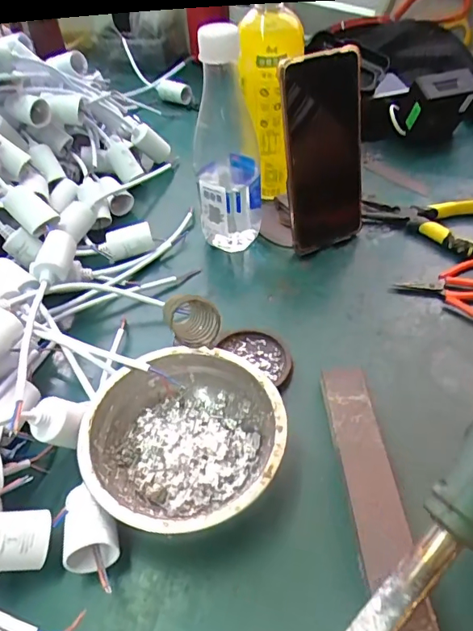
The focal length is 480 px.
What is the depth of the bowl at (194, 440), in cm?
31.7
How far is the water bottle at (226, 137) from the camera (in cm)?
43.9
